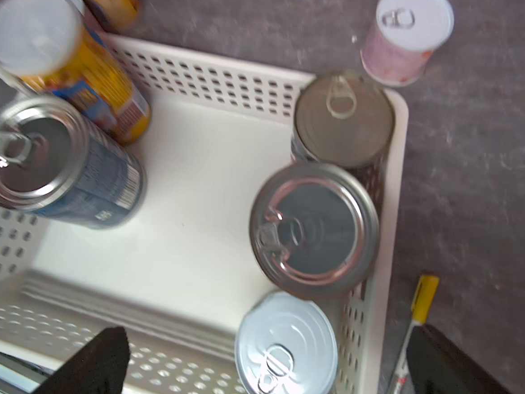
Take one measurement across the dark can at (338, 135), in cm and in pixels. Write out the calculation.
Physical size ≈ 6.9 cm
Endpoints: (293, 128), (388, 144)
Size in the image = √((388 − 293)² + (144 − 128)²) = 96 px
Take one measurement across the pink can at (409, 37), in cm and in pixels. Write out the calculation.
Physical size ≈ 6.7 cm
Endpoints: (376, 13), (431, 53)
Size in the image = √((431 − 376)² + (53 − 13)²) = 68 px
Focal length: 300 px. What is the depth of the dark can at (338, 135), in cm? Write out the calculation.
Distance = focal length × physical size ÷ size in the image = 300 × 6.9 ÷ 96 = 21.6 cm
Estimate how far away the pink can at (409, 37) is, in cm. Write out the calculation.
Distance = focal length × physical size ÷ size in the image = 300 × 6.7 ÷ 68 = 29.6 cm
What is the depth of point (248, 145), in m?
0.337
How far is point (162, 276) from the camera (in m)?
0.304
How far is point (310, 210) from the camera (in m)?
0.207
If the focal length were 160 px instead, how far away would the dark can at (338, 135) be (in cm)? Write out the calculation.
Distance = focal length × physical size ÷ size in the image = 160 × 6.9 ÷ 96 = 11.5 cm
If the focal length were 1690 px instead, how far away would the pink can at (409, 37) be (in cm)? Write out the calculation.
Distance = focal length × physical size ÷ size in the image = 1690 × 6.7 ÷ 68 = 166.5 cm
